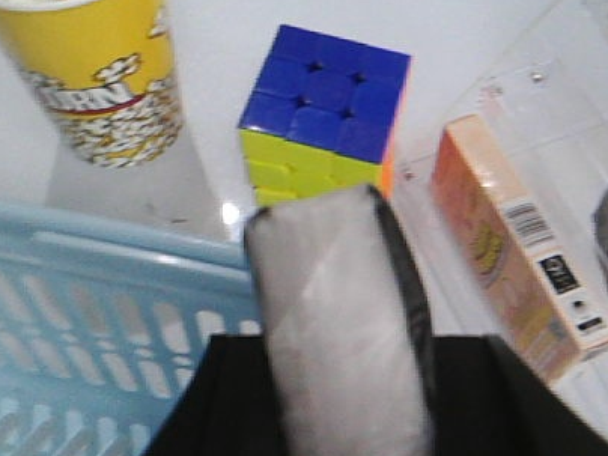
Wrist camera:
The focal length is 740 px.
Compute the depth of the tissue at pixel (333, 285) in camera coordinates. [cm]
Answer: 10.0 cm.
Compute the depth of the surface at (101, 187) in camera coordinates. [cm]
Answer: 52.1 cm.
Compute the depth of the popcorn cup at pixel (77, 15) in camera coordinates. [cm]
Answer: 37.4 cm.
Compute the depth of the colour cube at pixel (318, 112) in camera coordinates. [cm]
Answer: 44.2 cm.
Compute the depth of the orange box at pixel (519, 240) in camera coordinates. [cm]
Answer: 40.7 cm.
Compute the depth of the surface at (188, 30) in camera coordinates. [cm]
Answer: 59.0 cm.
